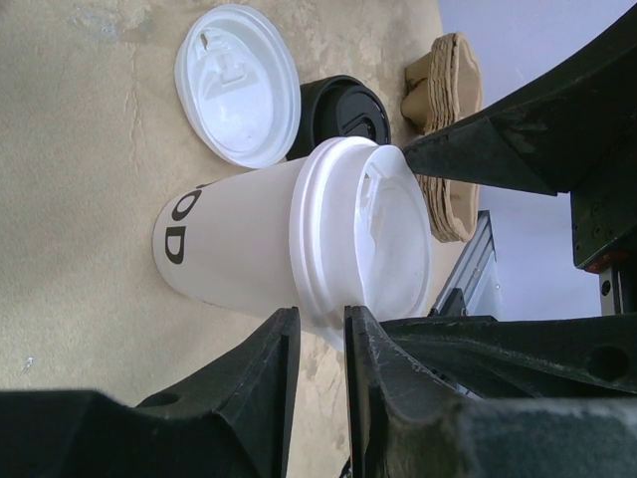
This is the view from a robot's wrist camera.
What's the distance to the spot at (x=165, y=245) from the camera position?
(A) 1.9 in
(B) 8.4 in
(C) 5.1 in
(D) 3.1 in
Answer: B
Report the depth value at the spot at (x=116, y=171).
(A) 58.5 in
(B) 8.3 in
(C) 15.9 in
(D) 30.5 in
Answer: B
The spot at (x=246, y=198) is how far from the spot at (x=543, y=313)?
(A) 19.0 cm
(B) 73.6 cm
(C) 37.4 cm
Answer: B
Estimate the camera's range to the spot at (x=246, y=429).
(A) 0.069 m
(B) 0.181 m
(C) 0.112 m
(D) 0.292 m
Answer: A
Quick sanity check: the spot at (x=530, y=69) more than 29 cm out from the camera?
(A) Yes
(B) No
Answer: A
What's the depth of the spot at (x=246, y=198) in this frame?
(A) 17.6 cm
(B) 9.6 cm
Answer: A
